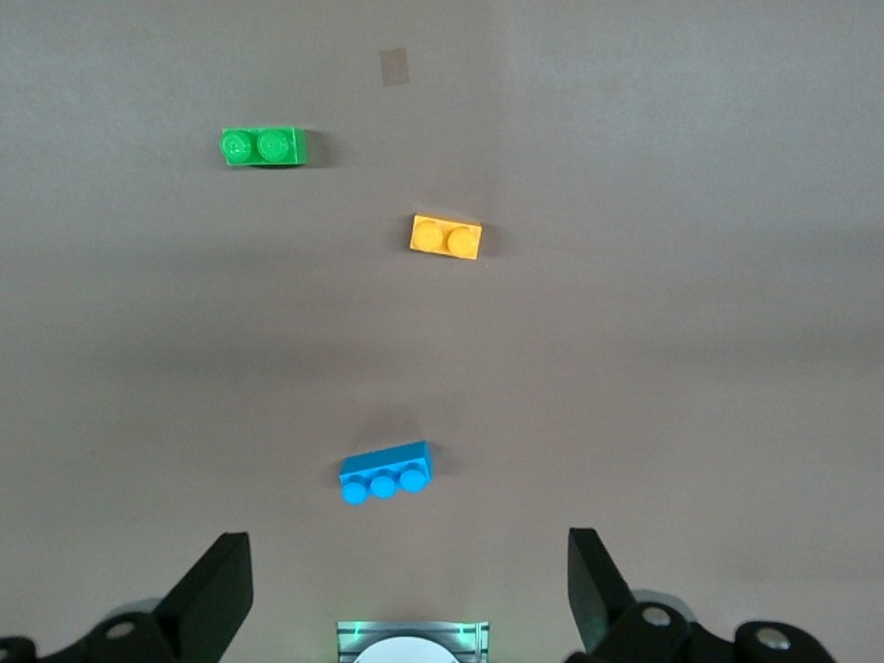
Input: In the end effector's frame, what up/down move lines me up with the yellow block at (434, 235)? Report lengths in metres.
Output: 0.13 metres up.
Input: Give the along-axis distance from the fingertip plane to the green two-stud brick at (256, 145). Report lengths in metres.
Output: 0.31 metres.
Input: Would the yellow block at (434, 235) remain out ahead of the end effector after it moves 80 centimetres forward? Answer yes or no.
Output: No.
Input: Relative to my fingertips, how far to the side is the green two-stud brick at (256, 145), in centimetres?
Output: 15 centimetres to the left.
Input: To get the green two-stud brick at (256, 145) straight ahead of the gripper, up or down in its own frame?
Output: Up.
